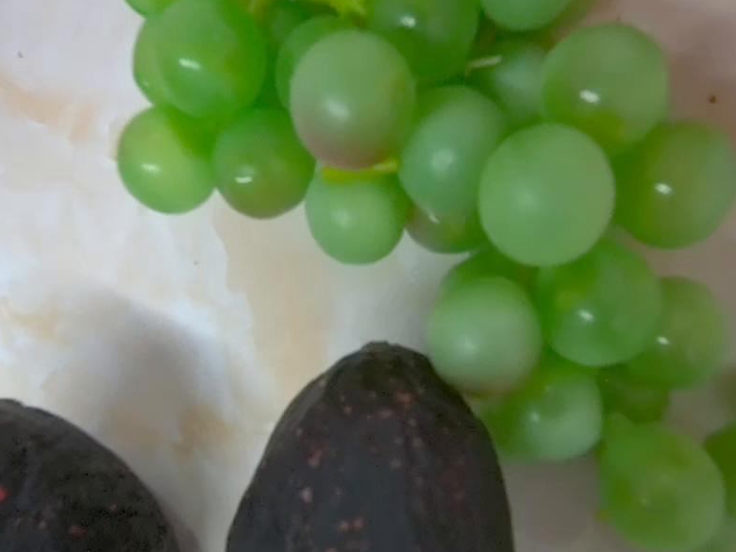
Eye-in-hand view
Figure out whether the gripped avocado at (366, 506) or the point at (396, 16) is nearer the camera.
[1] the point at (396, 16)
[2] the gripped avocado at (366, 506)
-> [2] the gripped avocado at (366, 506)
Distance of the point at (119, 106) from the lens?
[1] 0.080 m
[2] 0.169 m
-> [2] 0.169 m
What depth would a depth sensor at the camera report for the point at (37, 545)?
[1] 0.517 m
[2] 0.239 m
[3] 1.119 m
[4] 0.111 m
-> [4] 0.111 m
